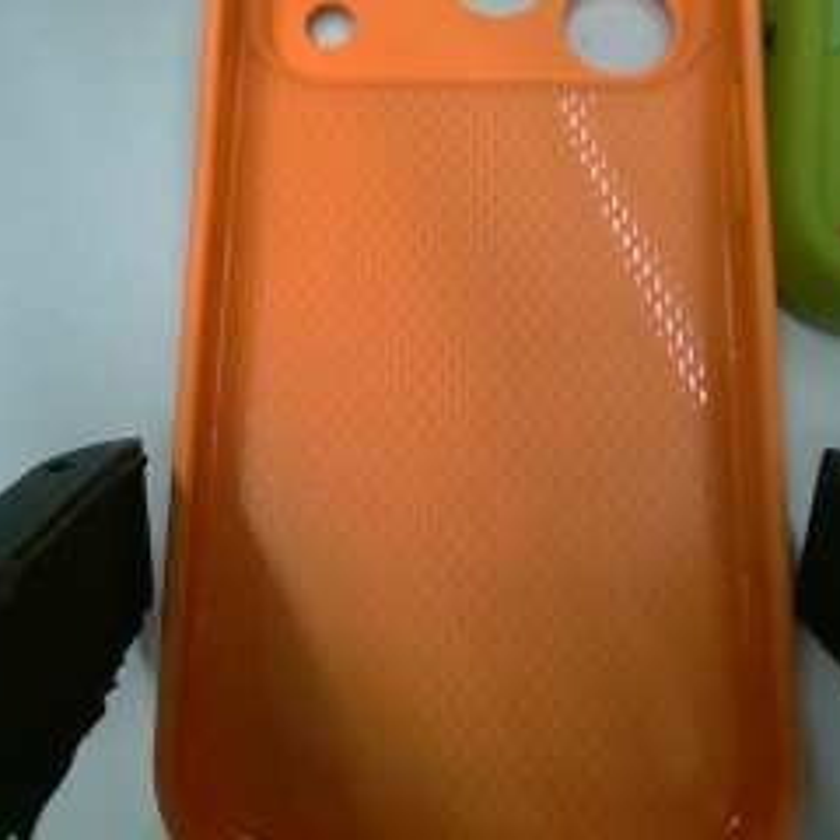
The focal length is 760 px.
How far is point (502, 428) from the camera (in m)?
0.09
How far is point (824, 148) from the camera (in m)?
0.10
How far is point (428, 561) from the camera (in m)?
0.09
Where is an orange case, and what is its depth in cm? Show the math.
Location: (477, 624)
Edge pixels: (180, 420), (775, 420)
Span in the image = 775 - 180 = 595 px
Physical span ≈ 6.8 cm
Depth = focal length × physical span / span in the image = 760 × 6.8 / 595 = 8.7 cm
